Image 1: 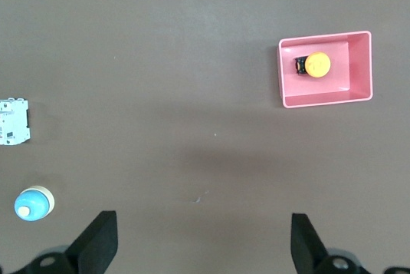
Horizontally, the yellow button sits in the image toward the right.
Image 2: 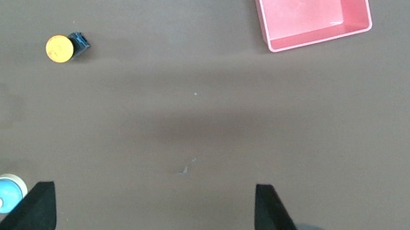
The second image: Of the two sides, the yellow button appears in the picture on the left.
